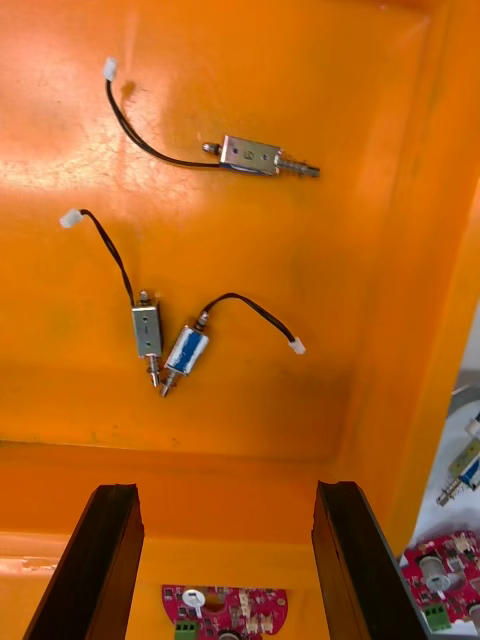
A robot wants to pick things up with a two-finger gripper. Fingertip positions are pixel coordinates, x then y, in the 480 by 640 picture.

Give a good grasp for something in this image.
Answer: [[254, 196], [265, 123]]

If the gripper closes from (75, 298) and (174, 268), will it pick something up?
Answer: No

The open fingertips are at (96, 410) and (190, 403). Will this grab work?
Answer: No

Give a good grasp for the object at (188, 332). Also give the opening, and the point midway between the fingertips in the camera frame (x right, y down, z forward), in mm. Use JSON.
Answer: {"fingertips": [[121, 343], [227, 320]], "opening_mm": 64, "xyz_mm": [-33, 13, 232]}

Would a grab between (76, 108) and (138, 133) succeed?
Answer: No

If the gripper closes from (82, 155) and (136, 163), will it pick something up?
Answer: No

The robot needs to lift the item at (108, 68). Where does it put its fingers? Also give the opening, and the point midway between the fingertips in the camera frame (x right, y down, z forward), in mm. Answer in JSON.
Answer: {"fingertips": [[88, 88], [143, 98]], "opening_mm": 28, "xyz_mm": [-57, -109, 196]}

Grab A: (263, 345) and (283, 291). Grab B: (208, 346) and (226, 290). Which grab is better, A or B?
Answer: A

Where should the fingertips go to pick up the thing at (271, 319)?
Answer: [[252, 329], [279, 290]]

